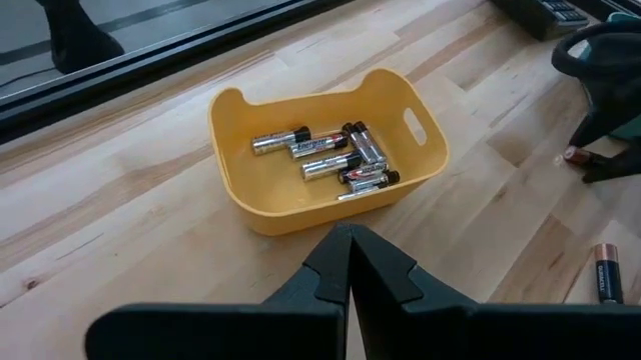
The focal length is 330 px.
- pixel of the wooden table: [119, 190]
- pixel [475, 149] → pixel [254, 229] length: 8.6 in
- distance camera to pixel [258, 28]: 13.1 in
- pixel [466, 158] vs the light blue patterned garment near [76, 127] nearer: not in view
